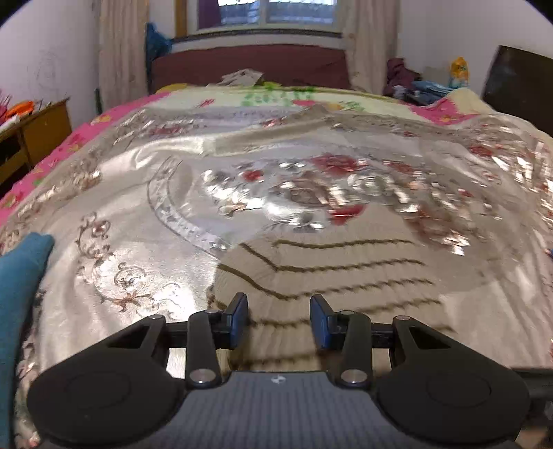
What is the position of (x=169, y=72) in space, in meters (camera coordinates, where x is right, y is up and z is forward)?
(-0.882, 1.372, 1.642)

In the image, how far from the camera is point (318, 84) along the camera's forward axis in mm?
1652

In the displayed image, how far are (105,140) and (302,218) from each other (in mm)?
602

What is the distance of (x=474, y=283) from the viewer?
0.243m

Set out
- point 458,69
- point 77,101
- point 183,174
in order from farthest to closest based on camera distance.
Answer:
point 77,101
point 458,69
point 183,174

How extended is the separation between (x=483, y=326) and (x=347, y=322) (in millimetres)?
224

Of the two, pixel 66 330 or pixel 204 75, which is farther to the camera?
pixel 204 75

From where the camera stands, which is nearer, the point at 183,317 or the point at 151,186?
the point at 183,317

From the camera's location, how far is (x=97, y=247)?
9.66 inches

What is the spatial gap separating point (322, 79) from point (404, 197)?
1712 millimetres

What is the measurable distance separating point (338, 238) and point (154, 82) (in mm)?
2242

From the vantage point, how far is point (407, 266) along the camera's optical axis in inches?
8.12

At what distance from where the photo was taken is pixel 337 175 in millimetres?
405

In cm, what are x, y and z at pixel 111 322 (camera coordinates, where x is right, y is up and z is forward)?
(-15.1, -7.4, 19.0)

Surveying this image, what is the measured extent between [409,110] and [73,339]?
1.222 metres

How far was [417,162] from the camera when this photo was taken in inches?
18.73

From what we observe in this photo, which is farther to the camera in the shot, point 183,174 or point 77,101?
point 77,101

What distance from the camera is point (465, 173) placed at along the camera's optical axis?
46.8 cm

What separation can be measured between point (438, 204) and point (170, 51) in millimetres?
2323

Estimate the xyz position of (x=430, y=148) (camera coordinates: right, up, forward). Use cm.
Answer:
(39.5, 24.0, 55.6)

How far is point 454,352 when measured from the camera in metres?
0.061

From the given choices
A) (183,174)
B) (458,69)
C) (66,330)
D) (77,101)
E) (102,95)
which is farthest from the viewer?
(102,95)

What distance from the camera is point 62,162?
1.584ft
